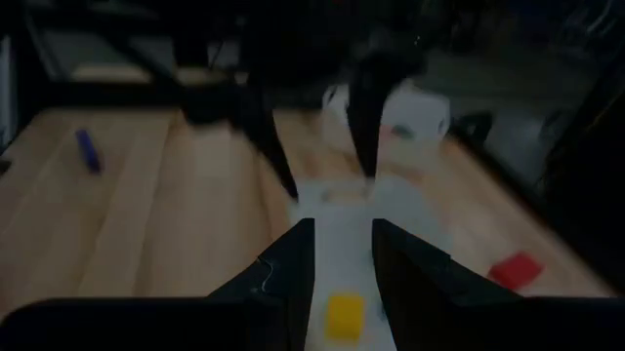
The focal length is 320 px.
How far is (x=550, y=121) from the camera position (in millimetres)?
2903

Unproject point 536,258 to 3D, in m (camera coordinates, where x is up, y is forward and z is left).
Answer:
(-0.105, 0.399, -0.280)

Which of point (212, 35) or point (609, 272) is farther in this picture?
point (212, 35)

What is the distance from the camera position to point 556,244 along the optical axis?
0.424 meters

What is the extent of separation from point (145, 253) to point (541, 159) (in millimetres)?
2811

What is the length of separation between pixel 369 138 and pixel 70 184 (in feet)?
1.234

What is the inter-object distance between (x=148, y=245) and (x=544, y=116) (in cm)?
363.3

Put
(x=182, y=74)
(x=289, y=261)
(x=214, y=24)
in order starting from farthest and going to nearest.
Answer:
(x=214, y=24)
(x=182, y=74)
(x=289, y=261)

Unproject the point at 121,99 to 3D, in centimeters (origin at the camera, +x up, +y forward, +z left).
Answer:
(13.2, 54.2, 33.4)

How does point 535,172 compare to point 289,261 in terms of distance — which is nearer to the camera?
point 289,261

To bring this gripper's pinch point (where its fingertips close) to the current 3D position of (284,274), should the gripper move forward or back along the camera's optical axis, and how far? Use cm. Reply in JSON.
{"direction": "back", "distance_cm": 4.2}

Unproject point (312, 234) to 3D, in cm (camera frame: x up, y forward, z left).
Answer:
(-1.7, 9.3, 0.1)

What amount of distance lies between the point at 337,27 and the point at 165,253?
0.282m

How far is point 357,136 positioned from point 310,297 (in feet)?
0.634

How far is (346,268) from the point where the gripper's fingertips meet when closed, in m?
0.255

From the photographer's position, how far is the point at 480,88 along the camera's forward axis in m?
3.390

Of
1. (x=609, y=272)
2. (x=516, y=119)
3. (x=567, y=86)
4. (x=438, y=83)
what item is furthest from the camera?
(x=567, y=86)

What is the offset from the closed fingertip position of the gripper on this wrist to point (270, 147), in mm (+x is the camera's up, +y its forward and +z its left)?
(39, 120, 43)

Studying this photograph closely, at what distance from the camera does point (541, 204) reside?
465mm

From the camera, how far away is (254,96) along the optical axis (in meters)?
0.217

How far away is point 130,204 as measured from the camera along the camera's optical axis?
380 mm

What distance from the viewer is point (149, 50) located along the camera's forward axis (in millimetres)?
846

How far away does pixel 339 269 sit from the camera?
34.6 cm

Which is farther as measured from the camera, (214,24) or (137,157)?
(214,24)

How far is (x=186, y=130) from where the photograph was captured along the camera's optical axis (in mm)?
521

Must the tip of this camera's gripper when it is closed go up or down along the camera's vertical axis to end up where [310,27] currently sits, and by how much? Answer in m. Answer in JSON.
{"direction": "up", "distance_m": 0.103}

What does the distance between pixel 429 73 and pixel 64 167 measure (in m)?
3.713
